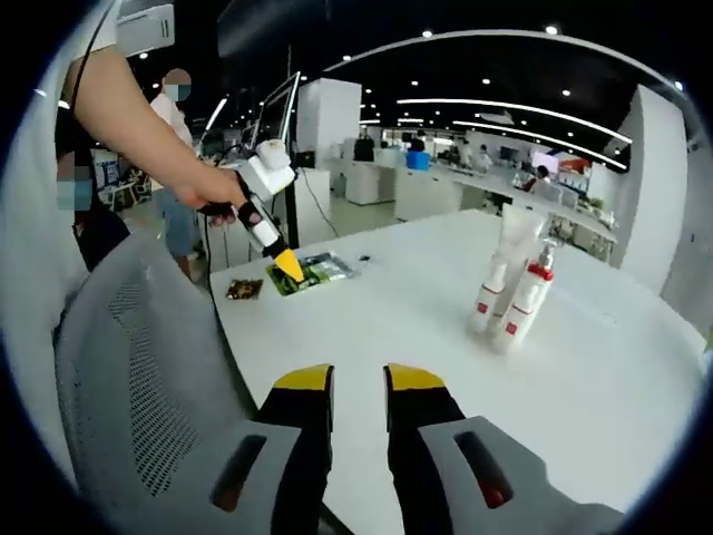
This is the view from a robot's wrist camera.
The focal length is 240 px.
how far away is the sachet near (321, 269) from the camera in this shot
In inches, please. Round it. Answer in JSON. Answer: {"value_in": 18}
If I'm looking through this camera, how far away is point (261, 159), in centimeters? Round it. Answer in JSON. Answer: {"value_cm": 28}
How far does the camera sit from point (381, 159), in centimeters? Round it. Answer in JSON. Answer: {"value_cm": 340}
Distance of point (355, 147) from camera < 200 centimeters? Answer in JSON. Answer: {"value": false}
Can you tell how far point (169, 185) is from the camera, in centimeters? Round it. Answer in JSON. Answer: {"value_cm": 22}
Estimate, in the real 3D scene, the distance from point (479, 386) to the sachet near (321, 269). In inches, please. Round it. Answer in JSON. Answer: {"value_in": 14}
